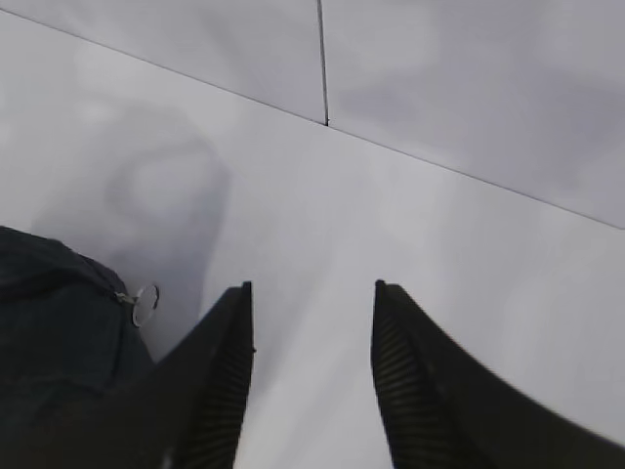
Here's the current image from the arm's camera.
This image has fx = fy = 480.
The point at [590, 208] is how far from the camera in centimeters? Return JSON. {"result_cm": 36.3}
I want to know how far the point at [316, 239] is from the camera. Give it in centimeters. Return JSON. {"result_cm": 38.5}
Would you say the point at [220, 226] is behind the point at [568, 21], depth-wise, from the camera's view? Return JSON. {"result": true}
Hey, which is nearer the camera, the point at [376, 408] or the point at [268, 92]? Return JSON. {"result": "point at [376, 408]"}
